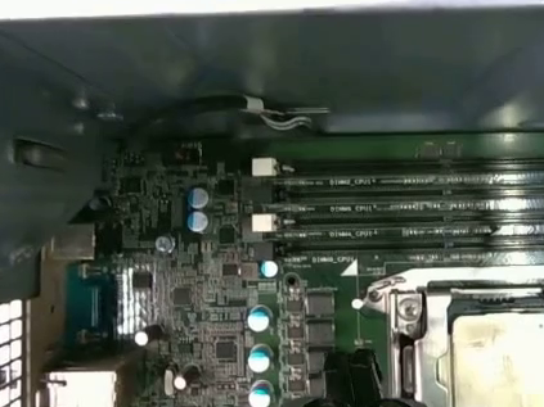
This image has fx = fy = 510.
In camera coordinates, pixel (237, 202) has a depth of 20.6 centimeters.
From the lens, pixel (37, 132) is about 12.7 centimeters away.
From the viewpoint of this photo, the cpu at (500, 367) is 18.7 centimeters away.
Checking pixel (279, 257) against pixel (383, 100), the farther from the camera turns out to be pixel (279, 257).
The range from the camera to pixel (43, 293) is 18.2 centimeters.
Along the camera's viewing axis, pixel (194, 184) is 20.8 centimeters out.
